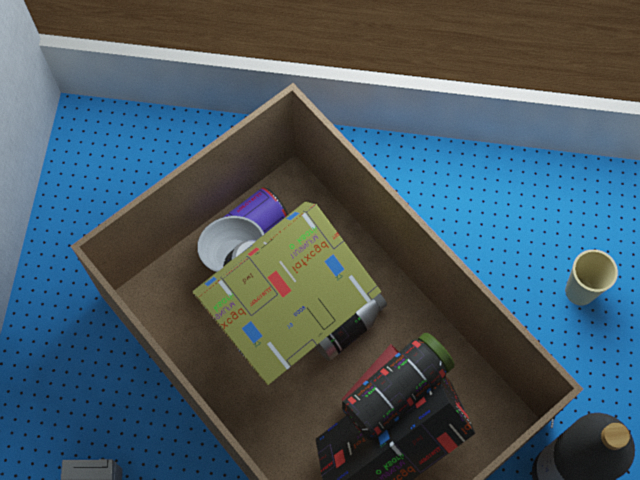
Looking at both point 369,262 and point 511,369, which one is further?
point 369,262

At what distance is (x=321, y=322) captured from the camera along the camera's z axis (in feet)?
4.767

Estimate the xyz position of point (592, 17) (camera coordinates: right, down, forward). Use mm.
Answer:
(765, -625, 2942)

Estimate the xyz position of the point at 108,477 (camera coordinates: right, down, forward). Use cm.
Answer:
(-29.7, 33.3, 147.0)

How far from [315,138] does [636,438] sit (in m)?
0.663

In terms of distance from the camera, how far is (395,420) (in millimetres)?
1393

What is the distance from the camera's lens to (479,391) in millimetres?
1598

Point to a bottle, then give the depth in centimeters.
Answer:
(351,329), 158.4 centimeters

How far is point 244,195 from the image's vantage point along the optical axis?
5.627 feet

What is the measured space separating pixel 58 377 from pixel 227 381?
260mm

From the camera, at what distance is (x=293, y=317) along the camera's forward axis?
1442 millimetres

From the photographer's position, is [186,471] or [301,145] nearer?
[186,471]

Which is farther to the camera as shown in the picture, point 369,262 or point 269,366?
point 369,262

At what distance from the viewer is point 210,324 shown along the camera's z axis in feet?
5.365

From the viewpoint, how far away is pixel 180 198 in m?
1.559

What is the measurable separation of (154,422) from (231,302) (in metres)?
0.284

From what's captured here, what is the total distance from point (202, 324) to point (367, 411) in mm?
372

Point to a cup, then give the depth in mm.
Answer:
(591,275), 1641 mm

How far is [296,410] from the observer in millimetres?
1586
